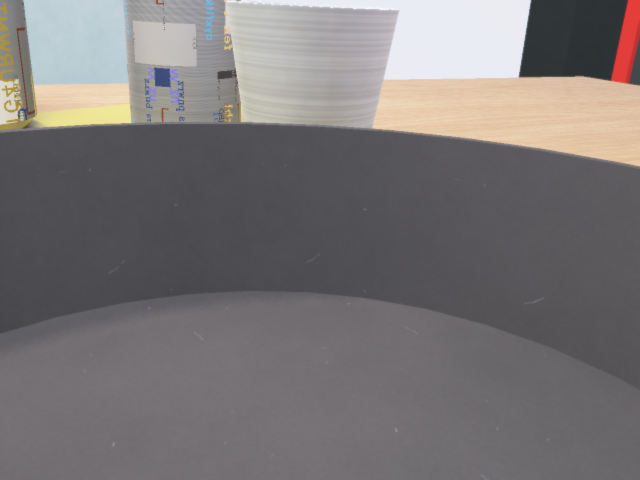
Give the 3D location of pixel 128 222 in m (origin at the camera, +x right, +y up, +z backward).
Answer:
(-0.051, 0.005, -0.163)

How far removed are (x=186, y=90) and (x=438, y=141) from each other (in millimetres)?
209

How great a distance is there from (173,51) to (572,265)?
0.838ft

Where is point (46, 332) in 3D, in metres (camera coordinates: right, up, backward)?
(-0.064, -0.022, -0.144)

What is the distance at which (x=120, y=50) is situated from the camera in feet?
14.18

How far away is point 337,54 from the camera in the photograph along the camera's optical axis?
0.805 ft

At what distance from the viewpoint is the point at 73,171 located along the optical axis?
159 millimetres

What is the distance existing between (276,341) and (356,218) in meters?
0.04

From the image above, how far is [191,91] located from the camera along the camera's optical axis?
0.34 metres

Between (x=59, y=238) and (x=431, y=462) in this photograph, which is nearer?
(x=431, y=462)

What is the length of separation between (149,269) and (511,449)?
99 mm

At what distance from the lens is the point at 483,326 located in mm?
156

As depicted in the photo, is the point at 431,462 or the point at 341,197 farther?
the point at 341,197

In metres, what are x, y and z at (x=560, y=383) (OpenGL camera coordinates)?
(0.052, -0.031, -0.134)

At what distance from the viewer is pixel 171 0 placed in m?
0.33

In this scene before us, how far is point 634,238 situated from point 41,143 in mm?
146

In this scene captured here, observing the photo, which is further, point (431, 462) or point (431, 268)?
point (431, 268)

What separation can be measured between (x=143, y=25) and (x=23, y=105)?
8.5 cm

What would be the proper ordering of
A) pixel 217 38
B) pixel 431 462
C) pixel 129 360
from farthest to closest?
pixel 217 38 > pixel 129 360 > pixel 431 462

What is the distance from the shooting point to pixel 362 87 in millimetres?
259

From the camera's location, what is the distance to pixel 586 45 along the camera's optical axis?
2931mm

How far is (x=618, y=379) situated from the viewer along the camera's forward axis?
0.449 ft

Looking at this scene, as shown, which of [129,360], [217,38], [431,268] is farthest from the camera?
[217,38]
